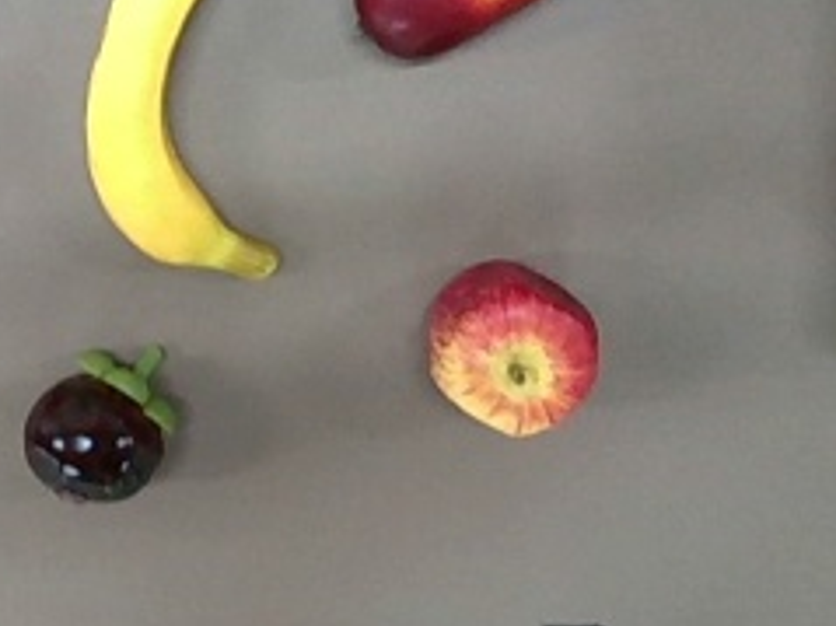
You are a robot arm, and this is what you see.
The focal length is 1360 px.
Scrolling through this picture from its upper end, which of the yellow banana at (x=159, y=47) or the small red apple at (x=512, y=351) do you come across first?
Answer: the yellow banana
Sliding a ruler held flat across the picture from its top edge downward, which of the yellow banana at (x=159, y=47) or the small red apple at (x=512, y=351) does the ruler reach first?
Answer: the yellow banana
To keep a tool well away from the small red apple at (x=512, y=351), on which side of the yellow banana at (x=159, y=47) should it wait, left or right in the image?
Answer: left
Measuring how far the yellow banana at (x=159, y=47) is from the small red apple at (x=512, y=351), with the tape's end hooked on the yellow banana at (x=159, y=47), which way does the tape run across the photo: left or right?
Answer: right
